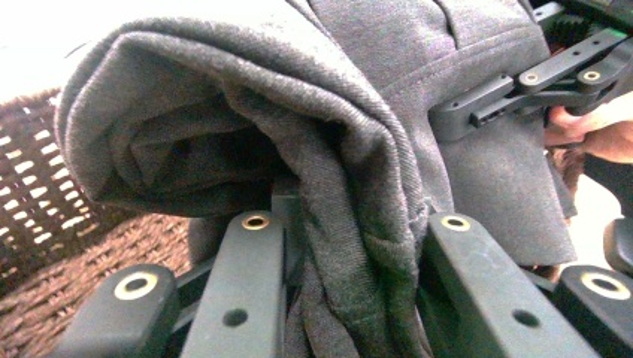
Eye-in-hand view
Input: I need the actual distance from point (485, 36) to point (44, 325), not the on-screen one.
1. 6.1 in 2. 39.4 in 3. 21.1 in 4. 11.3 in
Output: 4.
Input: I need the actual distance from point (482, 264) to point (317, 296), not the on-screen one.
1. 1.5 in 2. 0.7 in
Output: 1.
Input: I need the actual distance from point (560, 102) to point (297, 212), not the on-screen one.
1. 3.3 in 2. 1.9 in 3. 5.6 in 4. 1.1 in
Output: 3.
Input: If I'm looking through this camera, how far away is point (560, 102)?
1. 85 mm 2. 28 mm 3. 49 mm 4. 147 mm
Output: 4.
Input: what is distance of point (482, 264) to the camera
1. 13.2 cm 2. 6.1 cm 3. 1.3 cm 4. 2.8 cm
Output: 2.
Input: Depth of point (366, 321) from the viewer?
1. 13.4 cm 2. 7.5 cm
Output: 2.
